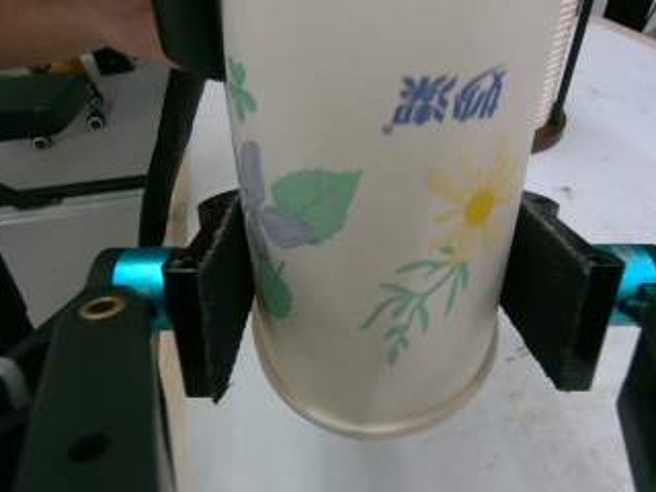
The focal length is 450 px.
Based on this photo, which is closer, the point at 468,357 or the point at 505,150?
the point at 505,150

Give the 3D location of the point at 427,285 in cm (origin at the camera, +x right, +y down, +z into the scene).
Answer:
(1.9, 0.8, 8.3)

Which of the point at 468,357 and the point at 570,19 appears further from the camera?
the point at 570,19

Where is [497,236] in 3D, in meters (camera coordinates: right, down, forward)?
(0.033, -0.002, 0.086)

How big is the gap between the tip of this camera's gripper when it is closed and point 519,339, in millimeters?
140

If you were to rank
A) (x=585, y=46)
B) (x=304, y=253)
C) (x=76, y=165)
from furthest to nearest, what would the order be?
(x=76, y=165)
(x=585, y=46)
(x=304, y=253)

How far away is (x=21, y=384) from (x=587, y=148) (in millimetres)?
382

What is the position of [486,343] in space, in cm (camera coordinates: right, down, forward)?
(3.8, 2.3, 10.6)

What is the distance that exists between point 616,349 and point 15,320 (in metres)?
0.558

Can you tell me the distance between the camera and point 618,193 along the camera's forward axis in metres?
0.298

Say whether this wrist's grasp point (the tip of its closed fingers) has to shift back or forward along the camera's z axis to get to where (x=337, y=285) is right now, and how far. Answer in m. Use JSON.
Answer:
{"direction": "back", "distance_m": 0.029}

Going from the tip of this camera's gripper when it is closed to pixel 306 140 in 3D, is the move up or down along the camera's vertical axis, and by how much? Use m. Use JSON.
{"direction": "up", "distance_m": 0.025}

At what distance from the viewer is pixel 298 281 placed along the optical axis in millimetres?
87

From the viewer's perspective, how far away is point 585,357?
0.085m

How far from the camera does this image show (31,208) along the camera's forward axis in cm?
161.0

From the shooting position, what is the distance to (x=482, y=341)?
0.334 ft

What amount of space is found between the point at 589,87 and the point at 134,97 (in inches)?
91.82

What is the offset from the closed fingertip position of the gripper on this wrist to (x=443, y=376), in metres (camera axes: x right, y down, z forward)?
(0.014, 0.020, -0.014)

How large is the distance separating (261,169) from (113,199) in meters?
1.742

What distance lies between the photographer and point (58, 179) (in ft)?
5.722

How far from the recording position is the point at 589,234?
0.883ft

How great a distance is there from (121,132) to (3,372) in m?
2.193

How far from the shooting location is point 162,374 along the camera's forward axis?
0.716ft

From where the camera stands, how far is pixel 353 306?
3.33 inches

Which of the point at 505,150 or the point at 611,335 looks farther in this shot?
the point at 611,335

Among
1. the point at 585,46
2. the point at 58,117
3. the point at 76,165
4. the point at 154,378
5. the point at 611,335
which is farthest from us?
the point at 76,165

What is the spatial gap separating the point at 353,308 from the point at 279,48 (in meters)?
0.047
